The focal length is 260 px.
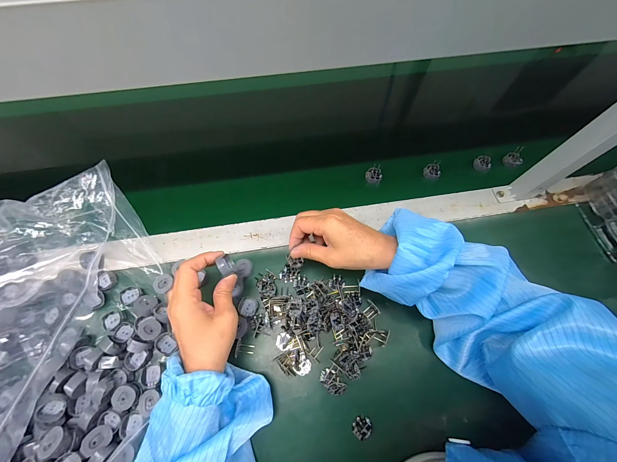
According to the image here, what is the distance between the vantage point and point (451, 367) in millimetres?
339

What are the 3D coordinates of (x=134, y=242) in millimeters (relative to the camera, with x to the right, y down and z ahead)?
(-250, 16, 377)

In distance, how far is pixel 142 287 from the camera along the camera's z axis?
388mm

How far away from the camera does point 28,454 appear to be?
0.944 feet

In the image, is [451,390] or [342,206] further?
[342,206]

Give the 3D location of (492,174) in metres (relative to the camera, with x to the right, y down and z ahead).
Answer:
(0.323, -0.099, 0.458)

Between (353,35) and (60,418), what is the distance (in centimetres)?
76.3

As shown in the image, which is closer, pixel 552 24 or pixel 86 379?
pixel 86 379

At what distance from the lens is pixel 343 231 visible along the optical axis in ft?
0.980

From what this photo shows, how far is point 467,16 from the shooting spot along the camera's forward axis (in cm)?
43.4

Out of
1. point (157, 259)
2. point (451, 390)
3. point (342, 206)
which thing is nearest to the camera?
point (451, 390)

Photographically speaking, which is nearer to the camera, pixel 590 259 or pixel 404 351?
pixel 404 351

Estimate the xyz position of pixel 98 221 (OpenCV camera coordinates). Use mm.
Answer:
(-292, -13, 363)

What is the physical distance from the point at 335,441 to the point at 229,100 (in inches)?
37.16

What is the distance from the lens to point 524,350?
0.262 meters

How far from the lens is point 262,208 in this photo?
3.359 feet

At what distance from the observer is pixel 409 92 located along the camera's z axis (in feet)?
2.456

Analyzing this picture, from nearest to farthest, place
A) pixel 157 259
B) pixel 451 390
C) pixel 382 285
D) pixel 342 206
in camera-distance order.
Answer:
1. pixel 382 285
2. pixel 451 390
3. pixel 157 259
4. pixel 342 206

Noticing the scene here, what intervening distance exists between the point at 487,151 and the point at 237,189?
780 mm

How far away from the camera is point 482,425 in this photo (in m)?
0.319

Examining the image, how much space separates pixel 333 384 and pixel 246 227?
0.842 feet

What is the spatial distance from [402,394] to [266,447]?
180 mm

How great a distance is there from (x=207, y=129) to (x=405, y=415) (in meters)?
0.962
